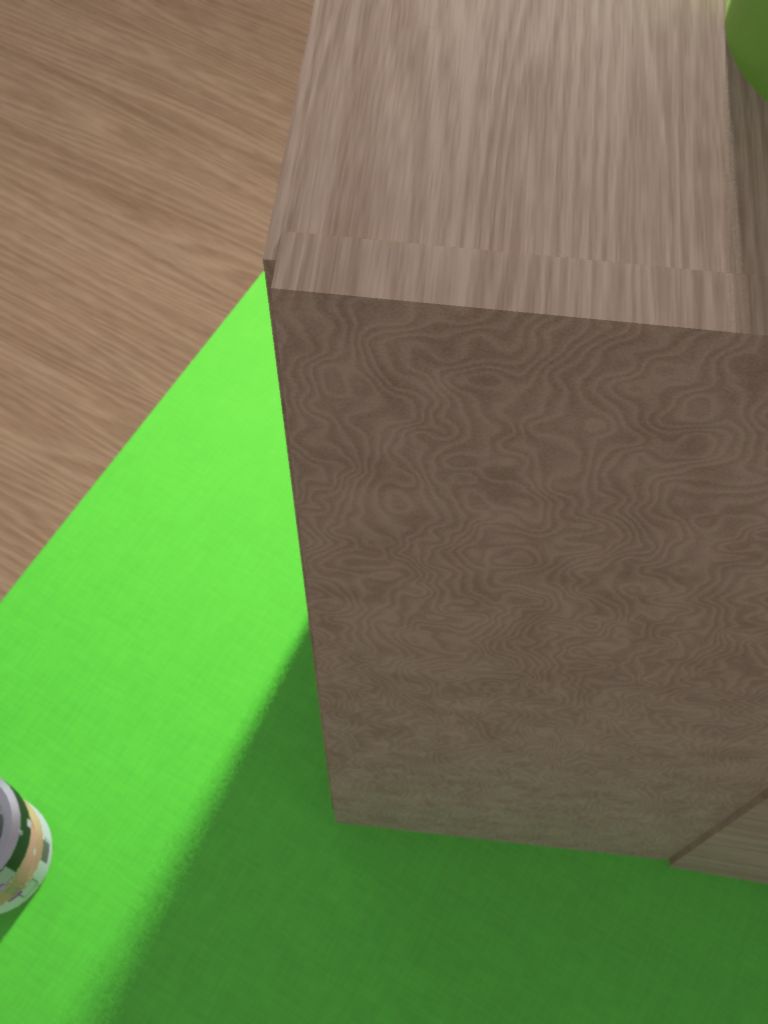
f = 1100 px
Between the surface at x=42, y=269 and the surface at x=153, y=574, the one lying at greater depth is the surface at x=42, y=269.
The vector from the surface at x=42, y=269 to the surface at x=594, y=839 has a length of 58.4 inches.
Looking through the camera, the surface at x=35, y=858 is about 30.9 inches away.
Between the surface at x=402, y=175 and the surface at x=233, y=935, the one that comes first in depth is the surface at x=402, y=175.
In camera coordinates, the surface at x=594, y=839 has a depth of 31.0 inches.
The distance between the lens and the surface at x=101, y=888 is 31.8 inches.
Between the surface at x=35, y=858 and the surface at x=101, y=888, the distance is 2.2 inches.
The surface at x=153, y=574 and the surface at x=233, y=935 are 11.6 inches apart.
